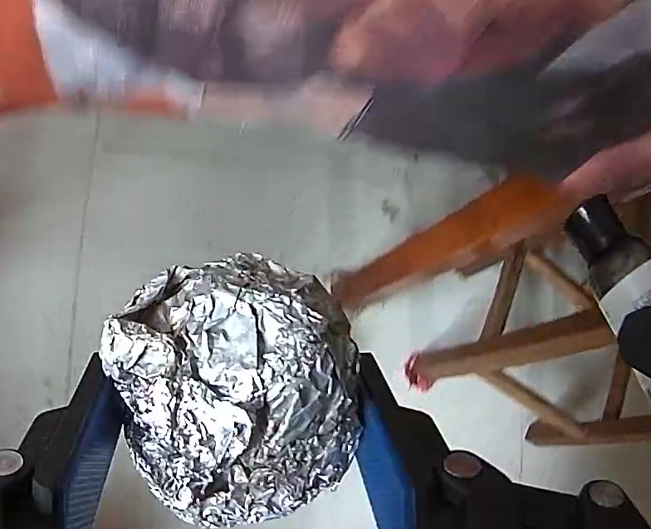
> Estimate the camera's range to the spot at pixel (x=38, y=83).
(A) 0.161 m
(B) 0.089 m
A
> How far away does the spot at pixel (x=237, y=497) sit from the point where this was shot?
(A) 0.080 m
(B) 0.045 m
A
> State how much farther from the camera the spot at pixel (x=543, y=462) is than the spot at pixel (x=197, y=231).
(A) 0.073 m
(B) 0.141 m
B
> Depth check: is the spot at pixel (x=465, y=66) in front of the spot at pixel (x=404, y=439) from the camera's point of view?
(A) Yes
(B) No
B
